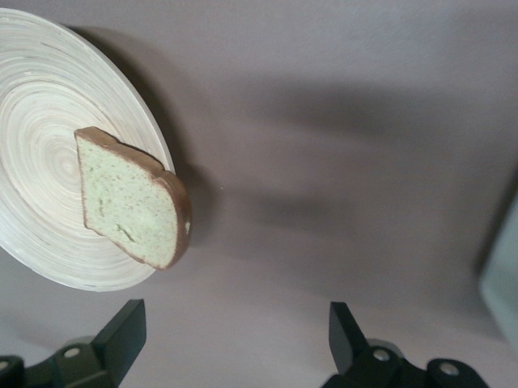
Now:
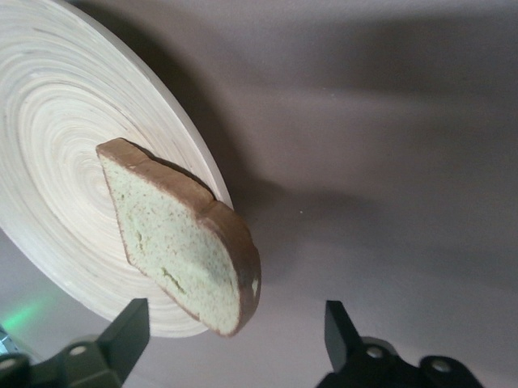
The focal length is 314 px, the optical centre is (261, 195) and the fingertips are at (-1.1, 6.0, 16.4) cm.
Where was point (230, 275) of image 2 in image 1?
[171, 217]
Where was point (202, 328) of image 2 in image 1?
[144, 276]
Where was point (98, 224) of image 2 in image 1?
[58, 197]
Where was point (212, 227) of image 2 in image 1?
[163, 183]
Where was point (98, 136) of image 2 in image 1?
[73, 124]
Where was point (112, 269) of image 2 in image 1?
[65, 237]
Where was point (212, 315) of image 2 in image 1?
[155, 254]
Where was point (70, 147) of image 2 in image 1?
[45, 131]
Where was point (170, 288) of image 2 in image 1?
[122, 240]
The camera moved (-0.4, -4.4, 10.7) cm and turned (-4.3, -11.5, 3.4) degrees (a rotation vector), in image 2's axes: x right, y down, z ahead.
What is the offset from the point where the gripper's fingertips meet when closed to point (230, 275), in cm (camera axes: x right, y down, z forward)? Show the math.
Match in image 1: (171, 217)
Lens distortion: small
Without the rotation = (171, 217) rotated by (4.3, 11.5, -3.4) degrees = (237, 196)
Shift in y = 196 - 275 = -79 px
Pixels from centre = 196 - 195 = 1 px
Depth = (focal length * move down - pixels from centre * move ahead) / shift = (314 * (-4.4) - 1 * 10.7) / (-79) = (-1381.6 - 10.7) / (-79) = -1392.3 / (-79) = 17.6 cm
Right of the camera = (x - centre x) * depth / focal length = (230 - 261) * 17.6 / 314 = -1.7 cm
Down from the camera = (y - centre y) * depth / focal length = (275 - 195) * 17.6 / 314 = 4.5 cm
From the fingertips = (right, down, depth) - fingertips = (-1.7, 4.5, 17.6) - (-1.1, 6.0, 16.4) = (-0.6, -1.5, 1.2) cm
If I closed now, would that point be between the fingertips? maybe
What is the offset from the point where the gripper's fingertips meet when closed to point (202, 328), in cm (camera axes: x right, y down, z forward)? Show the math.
Match in image 1: (144, 276)
Lens distortion: small
Without the rotation = (144, 276) rotated by (4.3, 11.5, -3.4) degrees = (217, 252)
Shift in y = 252 - 328 = -76 px
Pixels from centre = 252 - 195 = 57 px
Depth = (focal length * move down - pixels from centre * move ahead) / shift = (314 * (-4.4) - 57 * 10.7) / (-76) = (-1381.6 - 609.9) / (-76) = -1991.5 / (-76) = 26.2 cm
Right of the camera = (x - centre x) * depth / focal length = (202 - 261) * 26.2 / 314 = -4.9 cm
Down from the camera = (y - centre y) * depth / focal length = (328 - 195) * 26.2 / 314 = 11.1 cm
From the fingertips = (right, down, depth) - fingertips = (-4.9, 11.1, 26.2) - (-1.1, 6.0, 16.4) = (-3.8, 5.1, 9.8) cm
If I closed now, would that point be between the fingertips? no
